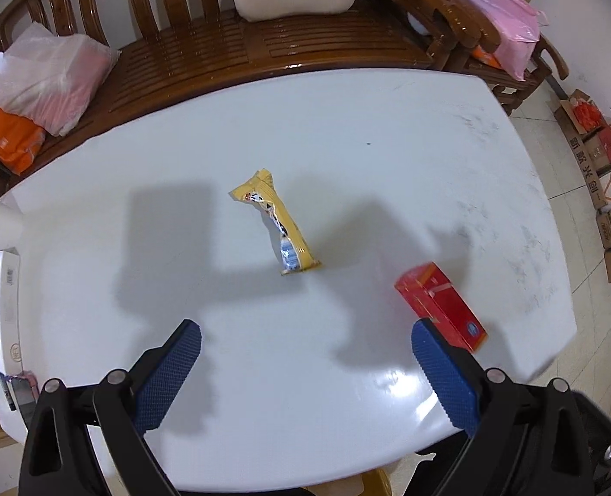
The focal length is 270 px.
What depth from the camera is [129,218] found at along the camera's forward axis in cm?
25.0

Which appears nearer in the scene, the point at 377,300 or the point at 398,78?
the point at 377,300

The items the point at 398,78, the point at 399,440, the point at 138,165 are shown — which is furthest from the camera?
the point at 398,78

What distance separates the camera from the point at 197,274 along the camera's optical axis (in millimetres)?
241

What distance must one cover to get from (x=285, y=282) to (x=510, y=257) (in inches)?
10.77

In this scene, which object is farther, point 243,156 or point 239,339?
point 243,156

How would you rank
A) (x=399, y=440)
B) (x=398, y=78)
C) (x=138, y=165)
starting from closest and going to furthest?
(x=399, y=440) < (x=138, y=165) < (x=398, y=78)

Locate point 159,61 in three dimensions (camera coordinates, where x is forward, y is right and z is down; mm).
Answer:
(588, -461, -587)

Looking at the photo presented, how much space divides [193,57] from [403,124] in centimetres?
68.2

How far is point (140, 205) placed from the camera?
25.3 cm

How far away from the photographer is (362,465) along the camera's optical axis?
0.670ft

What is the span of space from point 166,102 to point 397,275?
0.66 m

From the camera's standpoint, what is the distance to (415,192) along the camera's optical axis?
0.884 feet

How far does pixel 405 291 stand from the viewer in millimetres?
229

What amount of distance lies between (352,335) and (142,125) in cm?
36.1

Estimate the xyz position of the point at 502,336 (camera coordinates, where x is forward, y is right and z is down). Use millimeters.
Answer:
(236, 231, 104)

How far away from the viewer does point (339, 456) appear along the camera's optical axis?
0.673ft

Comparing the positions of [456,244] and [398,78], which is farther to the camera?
[398,78]

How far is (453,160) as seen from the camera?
0.28 meters

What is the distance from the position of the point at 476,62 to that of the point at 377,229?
34.75 inches

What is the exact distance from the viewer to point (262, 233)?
0.25 metres

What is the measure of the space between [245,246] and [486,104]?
432mm

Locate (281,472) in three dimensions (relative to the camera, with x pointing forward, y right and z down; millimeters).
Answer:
(198, -25, 231)
